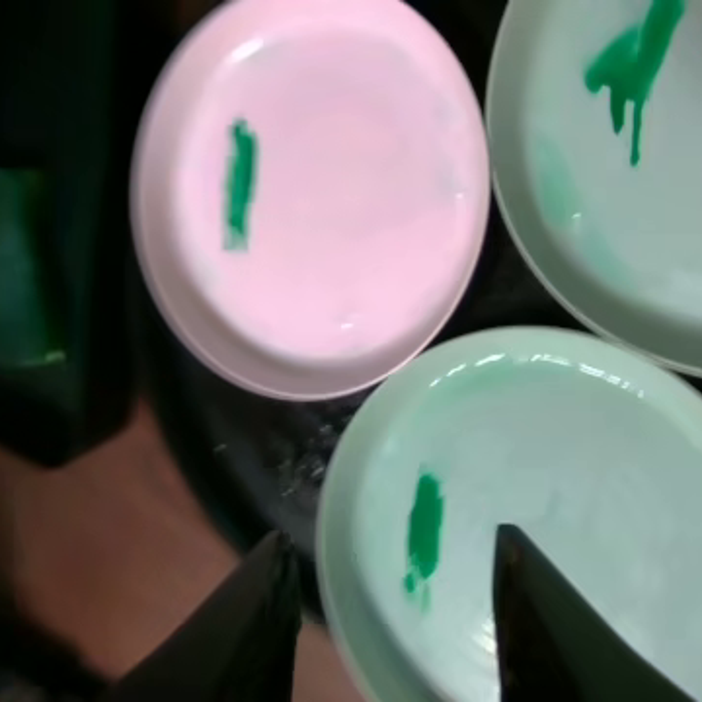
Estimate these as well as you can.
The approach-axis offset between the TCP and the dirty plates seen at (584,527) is 4.9 in.
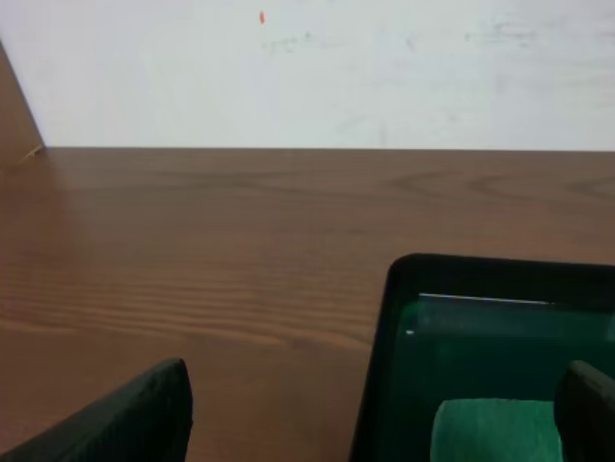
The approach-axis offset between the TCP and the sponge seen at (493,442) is 3.3 in.
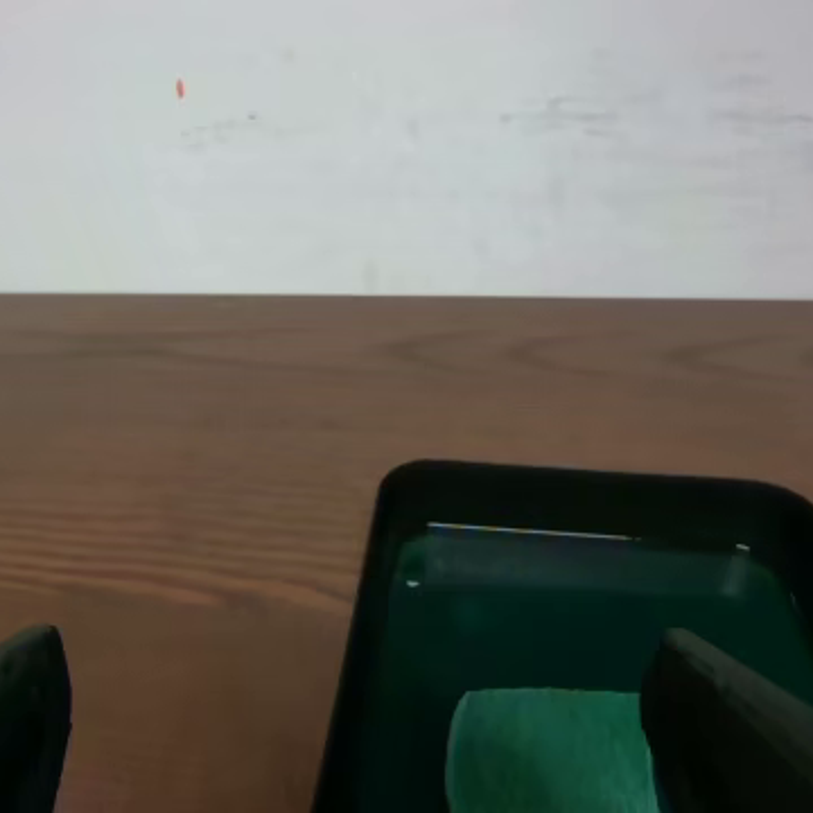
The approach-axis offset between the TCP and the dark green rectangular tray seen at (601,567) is 7.7 in.
